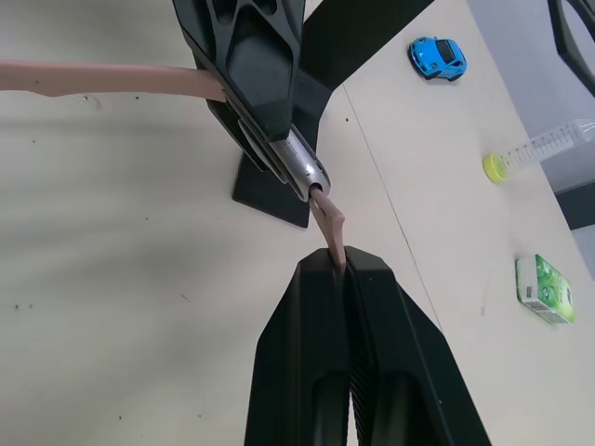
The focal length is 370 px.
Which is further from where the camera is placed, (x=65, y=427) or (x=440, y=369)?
(x=65, y=427)

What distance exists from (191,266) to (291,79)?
0.127 meters

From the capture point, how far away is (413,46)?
0.421m

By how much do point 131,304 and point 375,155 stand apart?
22.6cm

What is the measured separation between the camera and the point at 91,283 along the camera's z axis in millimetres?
159

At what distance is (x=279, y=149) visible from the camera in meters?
0.091

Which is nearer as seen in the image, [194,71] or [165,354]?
[194,71]

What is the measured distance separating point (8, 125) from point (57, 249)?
0.061 metres

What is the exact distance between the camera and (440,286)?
31.0 centimetres

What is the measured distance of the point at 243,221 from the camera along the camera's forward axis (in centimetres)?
21.3

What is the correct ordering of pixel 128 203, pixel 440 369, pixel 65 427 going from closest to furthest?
1. pixel 440 369
2. pixel 65 427
3. pixel 128 203

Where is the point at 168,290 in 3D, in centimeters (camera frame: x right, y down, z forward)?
(-6.3, 3.5, 17.6)

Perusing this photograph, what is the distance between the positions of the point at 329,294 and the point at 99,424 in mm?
134

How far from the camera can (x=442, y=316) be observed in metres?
0.298

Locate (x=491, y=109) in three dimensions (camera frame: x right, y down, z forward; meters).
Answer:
(0.280, -0.160, 0.518)

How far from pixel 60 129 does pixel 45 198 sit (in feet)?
0.119

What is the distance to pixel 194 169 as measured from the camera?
0.669ft

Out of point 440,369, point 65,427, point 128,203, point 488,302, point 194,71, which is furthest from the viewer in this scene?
point 488,302

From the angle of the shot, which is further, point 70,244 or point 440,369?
point 70,244

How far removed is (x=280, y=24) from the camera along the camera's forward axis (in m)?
0.081

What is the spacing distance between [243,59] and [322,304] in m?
0.056

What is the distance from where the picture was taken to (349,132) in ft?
0.988

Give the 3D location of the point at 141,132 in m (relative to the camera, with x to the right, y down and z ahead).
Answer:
(-0.084, -0.047, 0.193)
